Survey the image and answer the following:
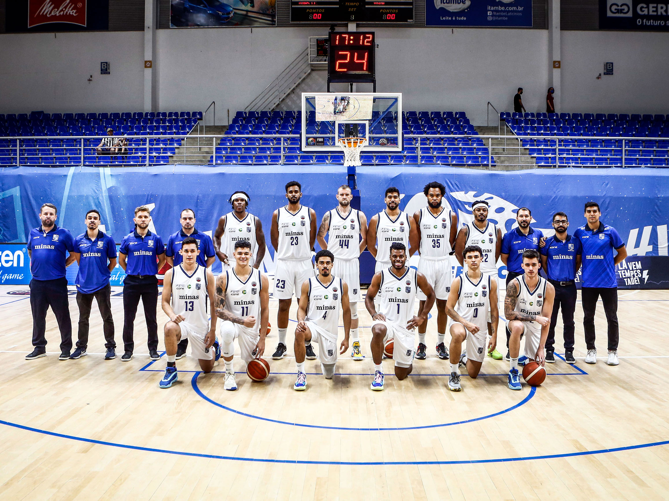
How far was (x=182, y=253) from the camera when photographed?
5.86m

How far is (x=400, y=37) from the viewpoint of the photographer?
21.0 meters

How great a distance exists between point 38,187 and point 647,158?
1870 centimetres

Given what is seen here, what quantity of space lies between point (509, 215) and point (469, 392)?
354 inches

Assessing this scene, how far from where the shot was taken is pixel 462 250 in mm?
7168

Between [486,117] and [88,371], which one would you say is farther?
[486,117]

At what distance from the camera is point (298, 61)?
21.1 meters

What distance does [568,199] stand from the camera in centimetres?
1393

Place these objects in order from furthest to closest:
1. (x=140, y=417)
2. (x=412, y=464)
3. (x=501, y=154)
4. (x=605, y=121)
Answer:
(x=605, y=121), (x=501, y=154), (x=140, y=417), (x=412, y=464)

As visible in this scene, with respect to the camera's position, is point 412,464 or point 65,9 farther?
point 65,9

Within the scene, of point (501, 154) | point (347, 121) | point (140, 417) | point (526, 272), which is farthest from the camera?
point (501, 154)

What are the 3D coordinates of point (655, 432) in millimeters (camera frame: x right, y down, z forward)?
(2838, 1608, 4638)

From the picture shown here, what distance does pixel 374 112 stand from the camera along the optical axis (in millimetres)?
13624

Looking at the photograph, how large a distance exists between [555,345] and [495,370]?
1.84 metres

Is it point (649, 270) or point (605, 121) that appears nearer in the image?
point (649, 270)

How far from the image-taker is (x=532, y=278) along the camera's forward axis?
6104 millimetres

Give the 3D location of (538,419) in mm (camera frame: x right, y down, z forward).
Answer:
(1922, 1596, 4917)

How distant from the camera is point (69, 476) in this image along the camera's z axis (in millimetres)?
3735

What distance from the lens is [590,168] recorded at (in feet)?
48.1

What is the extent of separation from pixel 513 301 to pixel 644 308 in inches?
241

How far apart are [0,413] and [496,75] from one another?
20909 mm

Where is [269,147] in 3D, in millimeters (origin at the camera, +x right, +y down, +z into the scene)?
(-1999, -3176, 15964)

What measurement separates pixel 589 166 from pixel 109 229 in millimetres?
13734
